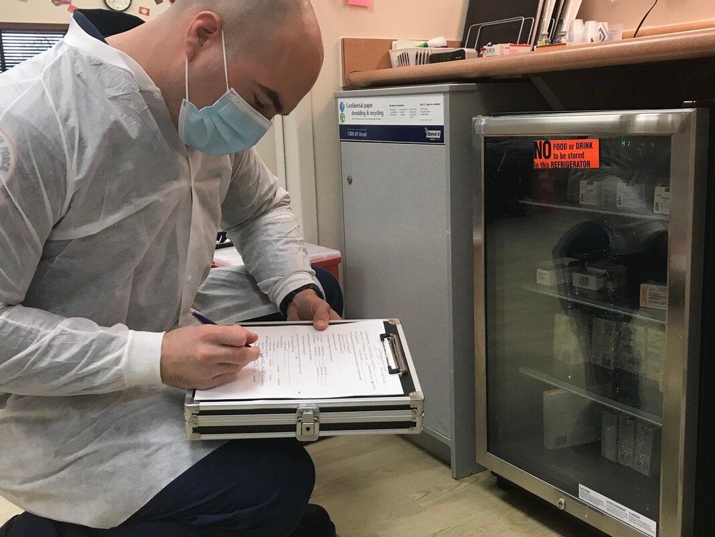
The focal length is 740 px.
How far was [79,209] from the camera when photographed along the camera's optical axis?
1024mm

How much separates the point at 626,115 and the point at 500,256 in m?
0.49

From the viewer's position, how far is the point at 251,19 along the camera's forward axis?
3.32 feet

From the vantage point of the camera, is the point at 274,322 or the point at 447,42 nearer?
the point at 274,322

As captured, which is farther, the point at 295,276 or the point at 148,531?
the point at 295,276

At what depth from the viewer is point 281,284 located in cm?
143

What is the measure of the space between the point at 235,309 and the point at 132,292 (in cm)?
36

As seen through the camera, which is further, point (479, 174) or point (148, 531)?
point (479, 174)

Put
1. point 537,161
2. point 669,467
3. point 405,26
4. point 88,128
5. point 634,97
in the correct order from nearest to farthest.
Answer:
point 88,128, point 669,467, point 537,161, point 634,97, point 405,26

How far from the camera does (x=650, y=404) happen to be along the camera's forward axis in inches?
53.5

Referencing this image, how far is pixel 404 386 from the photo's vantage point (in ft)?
3.50

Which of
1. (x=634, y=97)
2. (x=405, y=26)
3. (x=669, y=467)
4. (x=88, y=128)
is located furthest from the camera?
(x=405, y=26)

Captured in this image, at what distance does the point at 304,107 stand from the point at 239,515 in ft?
4.17

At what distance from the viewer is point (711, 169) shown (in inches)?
44.1

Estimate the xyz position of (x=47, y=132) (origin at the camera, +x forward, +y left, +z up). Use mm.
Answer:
(976, 401, 176)

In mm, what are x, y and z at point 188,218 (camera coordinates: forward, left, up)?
(1173, 264, 78)

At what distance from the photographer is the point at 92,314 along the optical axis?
1.08m

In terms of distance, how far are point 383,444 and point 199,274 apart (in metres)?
0.87

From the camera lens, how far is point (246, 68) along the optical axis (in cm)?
103

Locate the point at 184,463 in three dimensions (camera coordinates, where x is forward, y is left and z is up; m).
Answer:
(1.04, 0.24, -0.27)

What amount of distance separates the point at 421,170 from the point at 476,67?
284 mm

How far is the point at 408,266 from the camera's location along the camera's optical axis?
5.96 ft

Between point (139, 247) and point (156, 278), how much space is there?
3.0 inches
